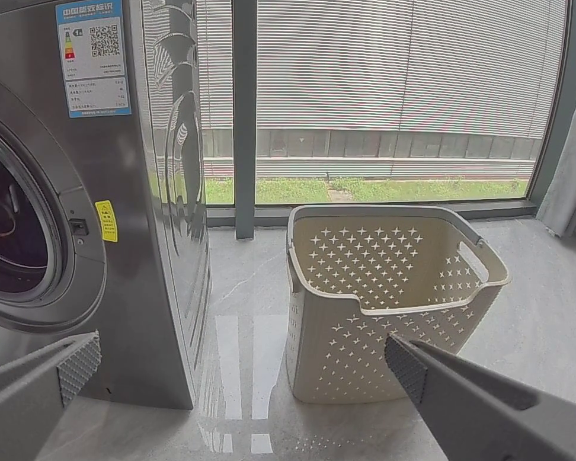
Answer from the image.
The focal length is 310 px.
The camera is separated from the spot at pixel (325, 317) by 0.46 meters.
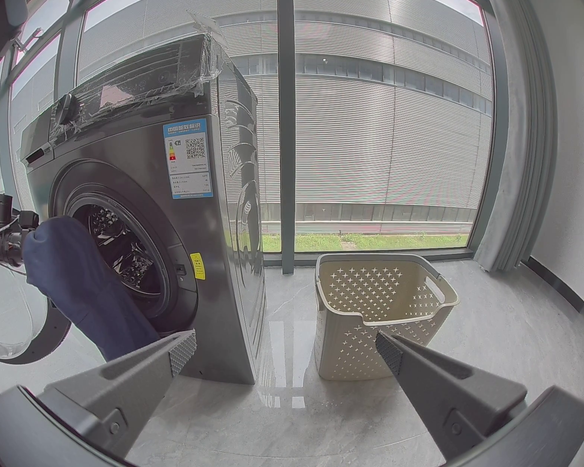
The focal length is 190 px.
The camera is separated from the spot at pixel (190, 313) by 0.37 meters.
